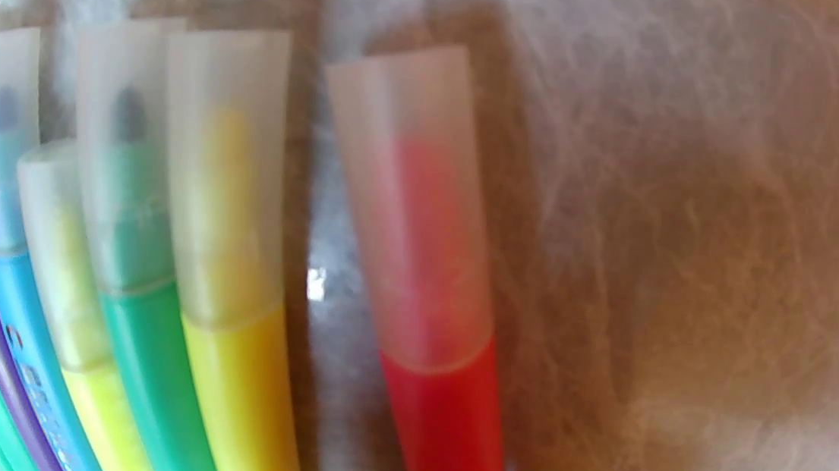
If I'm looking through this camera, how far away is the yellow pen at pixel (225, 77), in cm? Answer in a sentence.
The camera sees the yellow pen at pixel (225, 77) at a depth of 5.0 centimetres.
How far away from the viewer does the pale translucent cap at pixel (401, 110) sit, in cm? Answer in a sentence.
The pale translucent cap at pixel (401, 110) sits 4.9 centimetres from the camera.
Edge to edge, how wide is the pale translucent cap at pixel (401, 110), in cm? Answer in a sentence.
To fit around the pale translucent cap at pixel (401, 110), the fingers should spread 1.4 centimetres.
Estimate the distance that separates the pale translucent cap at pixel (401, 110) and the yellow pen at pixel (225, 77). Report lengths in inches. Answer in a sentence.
From the pale translucent cap at pixel (401, 110) to the yellow pen at pixel (225, 77) it is 0.8 inches.
